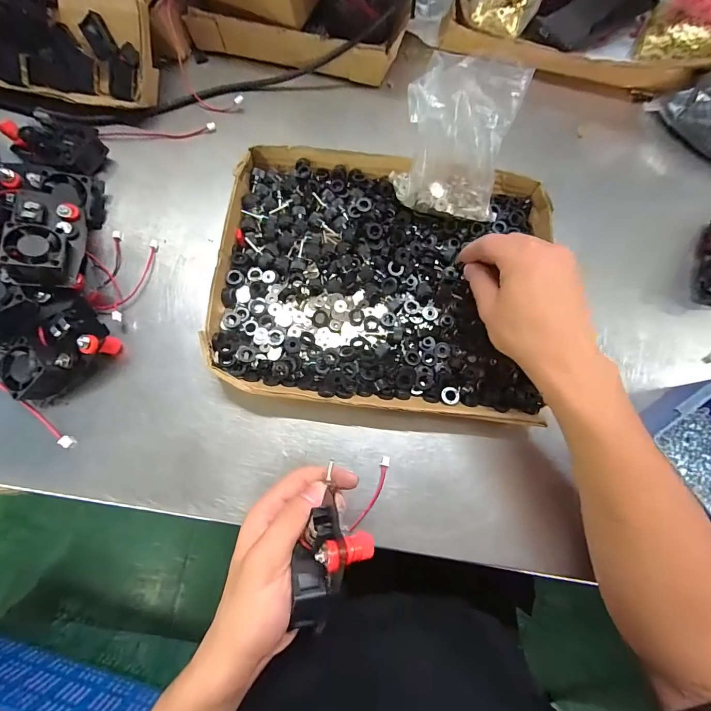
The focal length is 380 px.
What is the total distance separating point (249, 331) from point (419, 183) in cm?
21.9

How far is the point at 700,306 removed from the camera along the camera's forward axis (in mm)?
416

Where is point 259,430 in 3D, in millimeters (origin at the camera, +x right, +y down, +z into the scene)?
(-88, 68, 347)

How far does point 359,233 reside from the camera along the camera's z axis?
14.87 inches

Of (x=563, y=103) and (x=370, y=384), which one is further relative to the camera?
(x=563, y=103)

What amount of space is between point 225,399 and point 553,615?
3.795 feet

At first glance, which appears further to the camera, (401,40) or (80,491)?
(401,40)

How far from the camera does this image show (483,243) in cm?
31.4

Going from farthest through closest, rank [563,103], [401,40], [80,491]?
[563,103] > [401,40] > [80,491]

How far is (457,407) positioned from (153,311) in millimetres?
301

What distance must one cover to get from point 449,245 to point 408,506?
0.253 metres

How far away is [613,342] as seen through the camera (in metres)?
0.394

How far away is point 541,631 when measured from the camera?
3.439 feet

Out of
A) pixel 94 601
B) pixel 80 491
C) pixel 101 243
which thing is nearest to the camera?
pixel 80 491

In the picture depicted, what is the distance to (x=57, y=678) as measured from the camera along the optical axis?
0.838 metres

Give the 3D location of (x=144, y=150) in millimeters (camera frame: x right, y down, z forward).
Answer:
(-223, -217, 401)

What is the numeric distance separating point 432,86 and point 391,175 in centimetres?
9.5

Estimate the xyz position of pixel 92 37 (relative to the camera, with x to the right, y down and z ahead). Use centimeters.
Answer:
(-26.1, -31.5, 37.7)

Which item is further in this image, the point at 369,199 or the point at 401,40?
the point at 401,40

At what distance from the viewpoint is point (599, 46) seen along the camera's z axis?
0.462 meters

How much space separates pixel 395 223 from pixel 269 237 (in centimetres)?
12.6

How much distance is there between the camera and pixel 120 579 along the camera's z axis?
3.280 feet

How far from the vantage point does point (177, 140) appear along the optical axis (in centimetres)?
40.8
